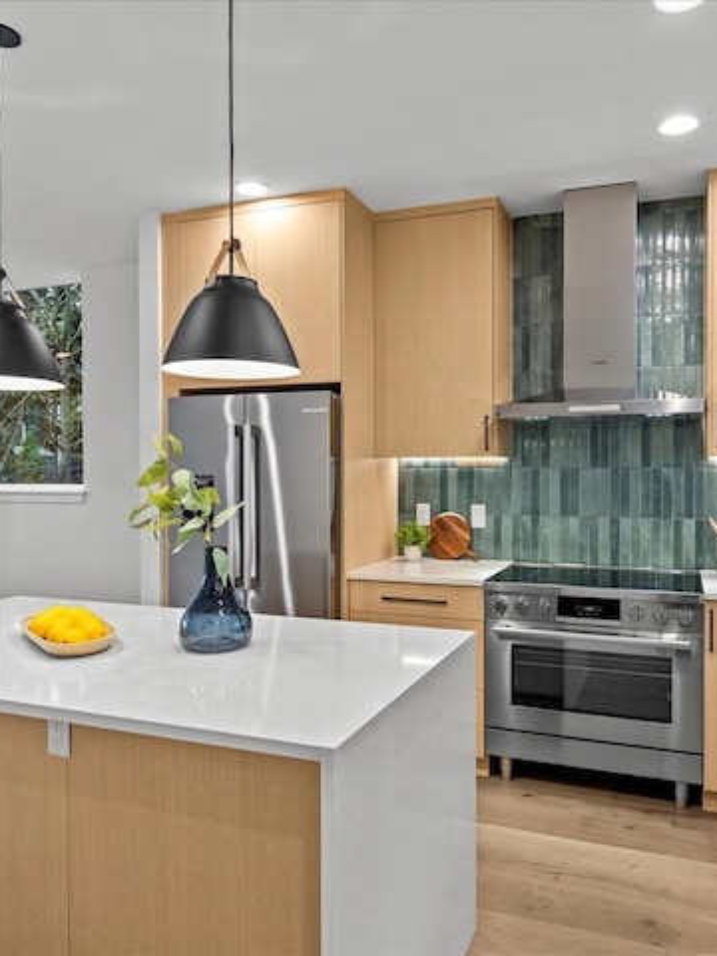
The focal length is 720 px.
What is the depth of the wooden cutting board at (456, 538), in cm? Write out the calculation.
Edges: (432, 517), (478, 558)
Physical size ≈ 31.2 cm
Size in the image = sqrt((478 - 432)^2 + (558 - 517)^2) = 62 px
Distance from the camera = focal length * physical size / size in the image = 720 * 31.2 / 62 = 362.3 cm
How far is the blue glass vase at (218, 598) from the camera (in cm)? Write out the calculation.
Edges: (215, 546), (215, 653)
Physical size ≈ 28.3 cm
Size in the image = 653 - 546 = 107 px
Distance from the camera = focal length * physical size / size in the image = 720 * 28.3 / 107 = 190.4 cm
